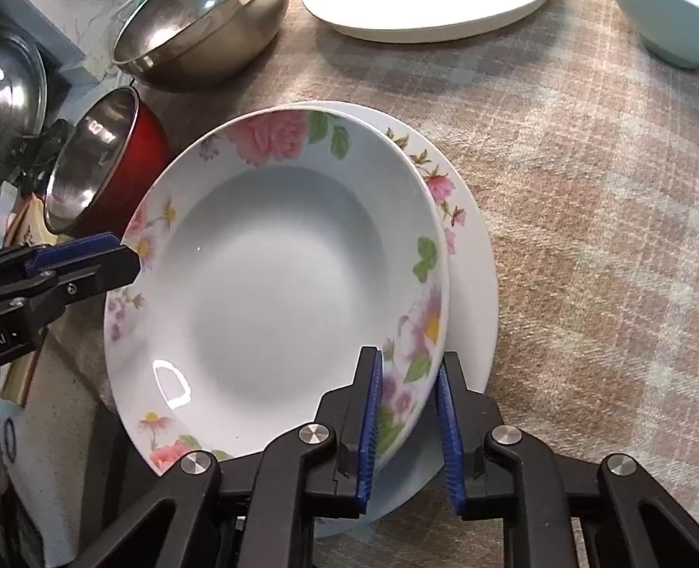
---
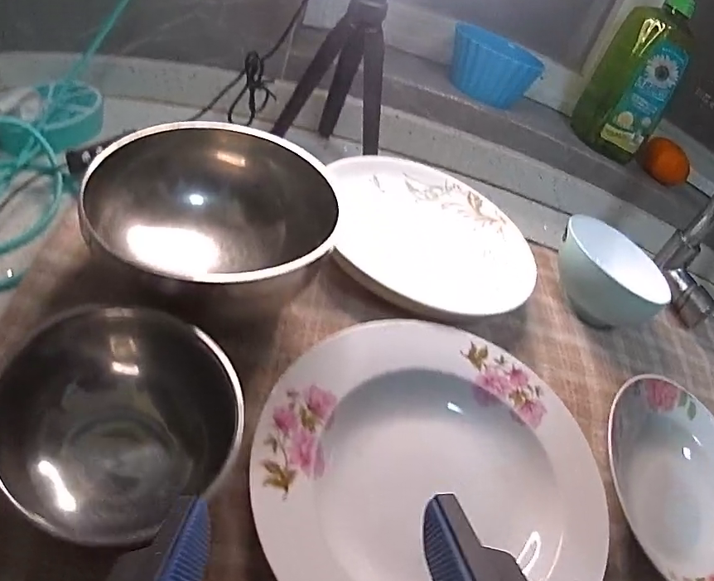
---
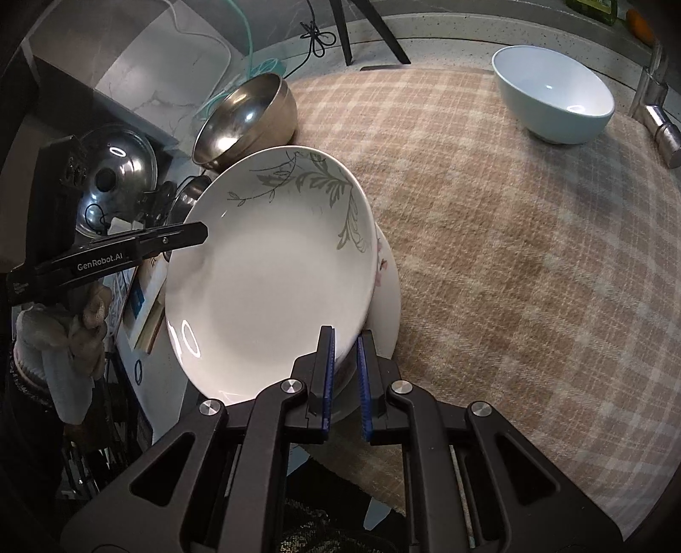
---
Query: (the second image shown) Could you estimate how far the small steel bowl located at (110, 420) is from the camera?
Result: about 8 inches
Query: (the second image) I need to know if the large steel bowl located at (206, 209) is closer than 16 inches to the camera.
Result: yes
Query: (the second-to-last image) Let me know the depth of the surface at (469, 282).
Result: about 15 inches
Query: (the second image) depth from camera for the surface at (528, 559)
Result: about 9 inches
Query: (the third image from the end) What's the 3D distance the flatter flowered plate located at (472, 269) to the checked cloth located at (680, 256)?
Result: about 4 inches
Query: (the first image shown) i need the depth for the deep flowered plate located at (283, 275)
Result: about 7 inches
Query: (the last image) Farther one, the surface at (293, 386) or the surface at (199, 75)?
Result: the surface at (199, 75)
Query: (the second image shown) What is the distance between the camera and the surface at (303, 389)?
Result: about 10 inches
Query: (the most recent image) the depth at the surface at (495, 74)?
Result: about 5 inches
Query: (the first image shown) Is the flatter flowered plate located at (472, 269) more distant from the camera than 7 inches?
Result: no
